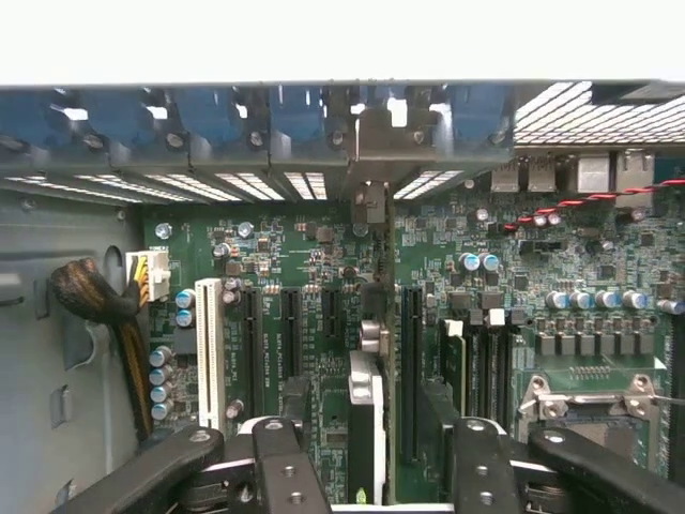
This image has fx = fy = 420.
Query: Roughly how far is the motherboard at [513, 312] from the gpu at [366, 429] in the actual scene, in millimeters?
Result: My estimate is 99 mm.
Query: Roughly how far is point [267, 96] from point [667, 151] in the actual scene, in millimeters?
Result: My estimate is 188 mm.
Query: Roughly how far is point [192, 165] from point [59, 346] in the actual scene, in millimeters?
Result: My estimate is 104 mm.
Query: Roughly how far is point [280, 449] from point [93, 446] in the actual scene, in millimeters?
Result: My estimate is 130 mm.
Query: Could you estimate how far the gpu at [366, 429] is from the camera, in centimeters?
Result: Somewhere near 14.4 cm.
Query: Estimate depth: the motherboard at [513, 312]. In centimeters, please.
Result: It's roughly 20.1 cm from the lens.
